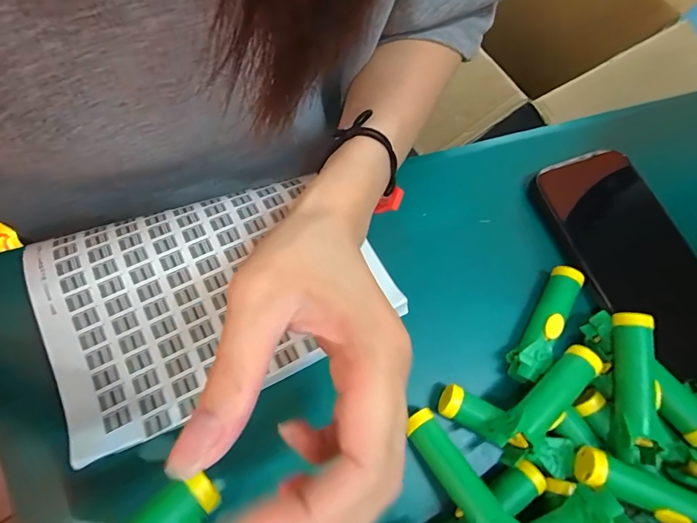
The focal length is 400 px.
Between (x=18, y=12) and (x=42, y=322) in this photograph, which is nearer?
(x=18, y=12)

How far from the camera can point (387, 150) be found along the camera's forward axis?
0.225 meters

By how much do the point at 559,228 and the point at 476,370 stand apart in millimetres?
118

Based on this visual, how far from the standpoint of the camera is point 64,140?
20.3cm

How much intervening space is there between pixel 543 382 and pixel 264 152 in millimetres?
239

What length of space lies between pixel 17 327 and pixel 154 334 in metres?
0.144

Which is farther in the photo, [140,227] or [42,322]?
[140,227]

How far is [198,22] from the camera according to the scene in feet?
0.586

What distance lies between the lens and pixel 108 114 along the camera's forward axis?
0.678 feet

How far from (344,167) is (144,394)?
0.174m

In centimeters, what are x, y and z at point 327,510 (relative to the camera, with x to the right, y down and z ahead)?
(-0.7, 7.5, 12.3)

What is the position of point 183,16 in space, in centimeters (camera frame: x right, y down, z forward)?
(-7.6, -11.3, 17.6)

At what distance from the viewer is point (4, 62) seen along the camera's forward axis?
0.166 m

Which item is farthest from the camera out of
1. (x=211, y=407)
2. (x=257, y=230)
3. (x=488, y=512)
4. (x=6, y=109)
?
(x=257, y=230)

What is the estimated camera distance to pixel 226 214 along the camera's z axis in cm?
27.8

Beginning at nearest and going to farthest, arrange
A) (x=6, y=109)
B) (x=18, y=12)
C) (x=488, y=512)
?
(x=18, y=12)
(x=6, y=109)
(x=488, y=512)

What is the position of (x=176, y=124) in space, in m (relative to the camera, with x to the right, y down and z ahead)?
(-0.102, -0.081, 0.228)

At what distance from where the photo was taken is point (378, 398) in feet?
0.453

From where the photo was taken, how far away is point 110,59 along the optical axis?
0.611 ft

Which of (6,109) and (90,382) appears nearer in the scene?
(6,109)

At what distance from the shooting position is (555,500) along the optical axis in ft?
0.778

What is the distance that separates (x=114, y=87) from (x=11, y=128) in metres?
0.052

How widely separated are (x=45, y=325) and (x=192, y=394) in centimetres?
10.2
